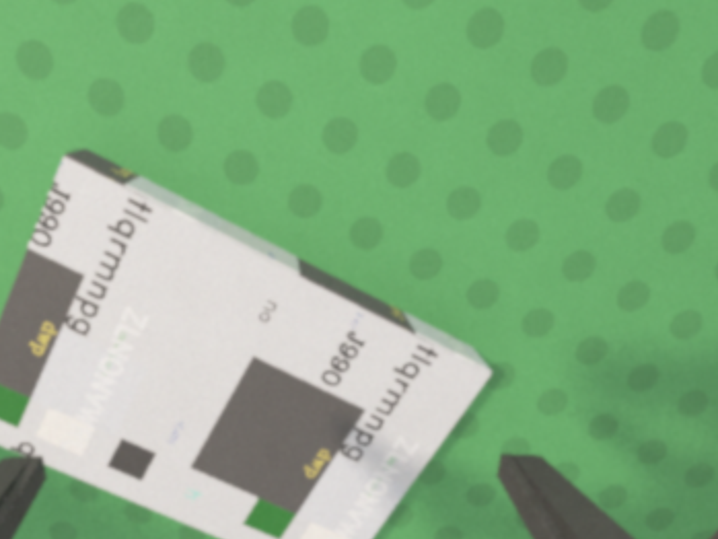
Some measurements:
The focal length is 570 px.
Nearer to camera: pixel (x=651, y=307), or pixel (x=46, y=3)?
[A] pixel (x=651, y=307) [B] pixel (x=46, y=3)
[B]
Could you estimate how far the book @ (x=212, y=373) is from the camera?
[A] 9in [B] 16in [C] 30in
[A]
In the actual world, the book @ (x=212, y=373) is how far from pixel (x=408, y=422)?
[A] 2in [B] 10in [C] 6in [D] 3in
[D]
How far is pixel (x=435, y=108) from where the picture was taken?
[A] 20in [B] 9in
[B]
Tell me how far it is between pixel (x=435, y=108) and pixel (x=338, y=375).
[A] 2in [B] 4in [C] 1in
[B]
From where this photo was taken, how far away is pixel (x=274, y=457)?
[A] 5in [B] 9in [C] 1in [D] 3in
[B]
Give me the depth of pixel (x=408, y=422).
[A] 14in [B] 10in
[B]
